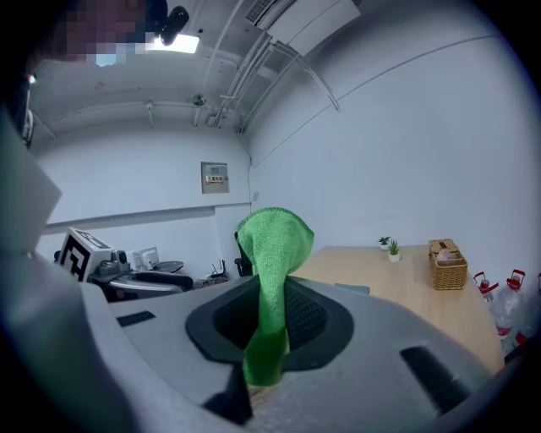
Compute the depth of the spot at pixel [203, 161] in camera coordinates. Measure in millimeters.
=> Estimated at 1986 mm.
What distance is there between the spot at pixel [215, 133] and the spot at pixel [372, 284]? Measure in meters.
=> Approximately 2.983 m.
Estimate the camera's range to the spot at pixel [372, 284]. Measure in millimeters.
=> Its depth is about 413 mm.
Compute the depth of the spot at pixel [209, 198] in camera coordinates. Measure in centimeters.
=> 198.1 cm from the camera.
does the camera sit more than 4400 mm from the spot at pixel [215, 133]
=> No
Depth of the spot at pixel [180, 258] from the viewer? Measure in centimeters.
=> Somewhere near 164.0 cm.
